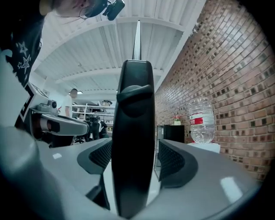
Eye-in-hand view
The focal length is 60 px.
d_depth(the surface at (108, 95), the surface at (128, 59)) (feet):
5.0
the surface at (169, 71) camera depth (feet):
4.0
depth gap the surface at (94, 91) vs the surface at (158, 63) (feet):
4.1
